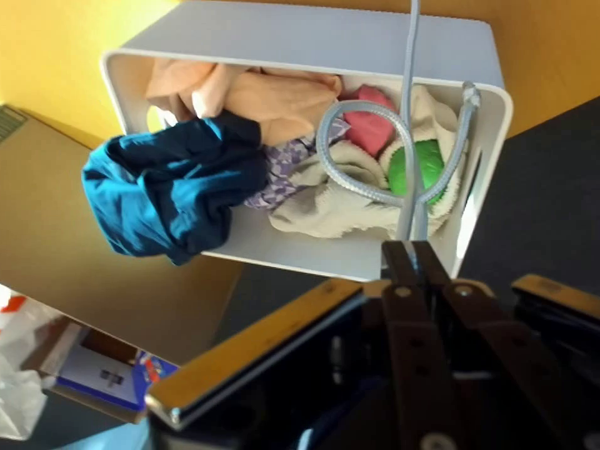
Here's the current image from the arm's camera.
What's the depth to the spot at pixel column 127, row 249?
1) 0.96 m 2) 0.56 m
2
What's the depth to the spot at pixel column 4, row 272?
1) 0.29 m 2) 0.07 m 3) 0.63 m 4) 0.14 m
3
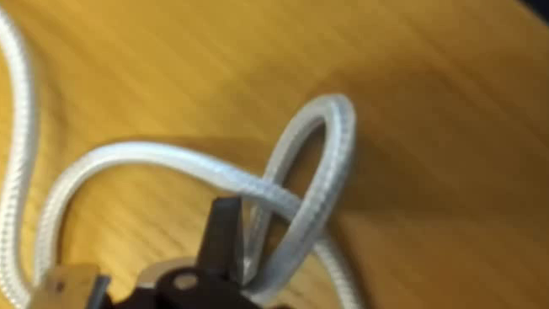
What's the depth to the spot at pixel column 266, row 89?
1) 0.17 m 2) 0.10 m
1
What's the depth to the spot at pixel column 314, row 50?
1) 0.66 m 2) 0.16 m 3) 0.33 m
2
